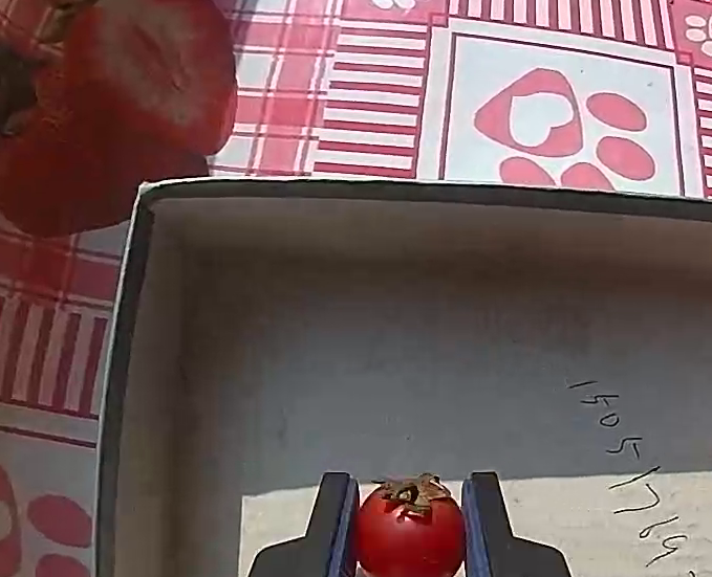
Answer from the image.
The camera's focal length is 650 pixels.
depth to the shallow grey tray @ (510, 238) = 13.2 cm
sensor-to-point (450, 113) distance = 16.4 cm
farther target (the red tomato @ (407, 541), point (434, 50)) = point (434, 50)
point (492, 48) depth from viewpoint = 16.9 cm
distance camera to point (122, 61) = 16.3 cm
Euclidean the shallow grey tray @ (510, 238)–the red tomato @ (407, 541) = 6.5 cm
